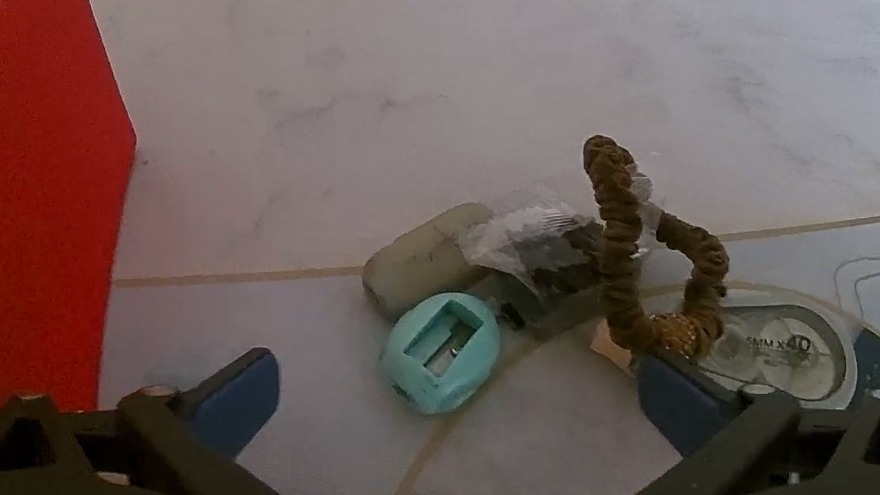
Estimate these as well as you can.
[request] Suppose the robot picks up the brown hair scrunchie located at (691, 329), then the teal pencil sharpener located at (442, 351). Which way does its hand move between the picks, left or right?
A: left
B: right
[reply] A
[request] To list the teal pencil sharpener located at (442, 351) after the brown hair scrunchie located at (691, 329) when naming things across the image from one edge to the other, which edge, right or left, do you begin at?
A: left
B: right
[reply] B
